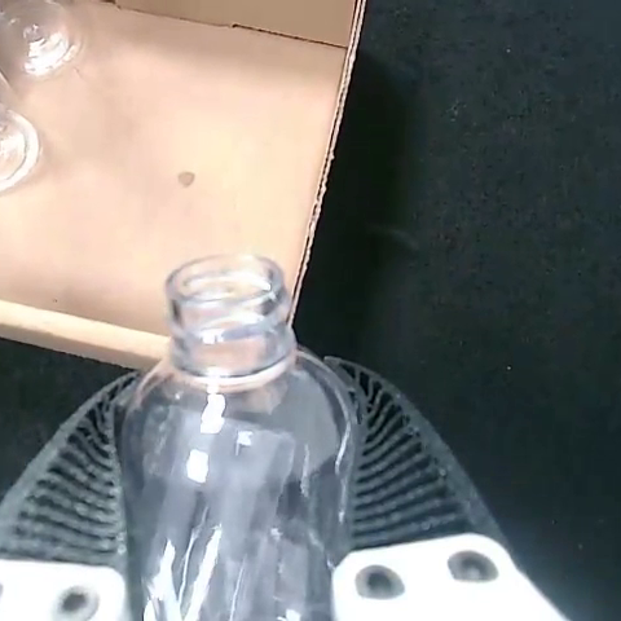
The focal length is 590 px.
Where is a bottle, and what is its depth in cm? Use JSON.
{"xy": [238, 440], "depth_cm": 10.2}
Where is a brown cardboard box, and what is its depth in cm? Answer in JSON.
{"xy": [189, 128], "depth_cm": 23.0}
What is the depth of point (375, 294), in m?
0.212
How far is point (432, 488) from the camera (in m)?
0.095
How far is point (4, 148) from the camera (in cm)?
22.8
